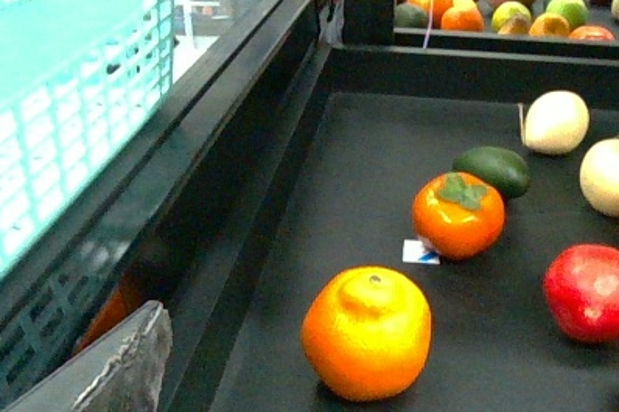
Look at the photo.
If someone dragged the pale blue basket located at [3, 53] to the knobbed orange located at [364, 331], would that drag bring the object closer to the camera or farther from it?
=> farther
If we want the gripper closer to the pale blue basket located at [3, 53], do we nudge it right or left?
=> left
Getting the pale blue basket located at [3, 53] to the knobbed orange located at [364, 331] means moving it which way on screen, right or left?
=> right
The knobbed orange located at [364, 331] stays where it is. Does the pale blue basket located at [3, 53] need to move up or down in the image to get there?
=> down
